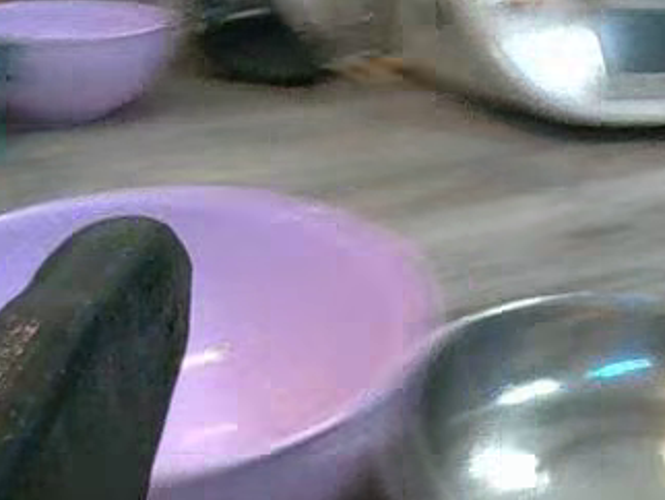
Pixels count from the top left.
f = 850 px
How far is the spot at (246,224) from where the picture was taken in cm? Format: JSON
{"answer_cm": 26.8}
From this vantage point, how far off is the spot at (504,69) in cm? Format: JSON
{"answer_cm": 54.5}
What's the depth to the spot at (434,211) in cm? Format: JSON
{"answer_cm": 43.5}
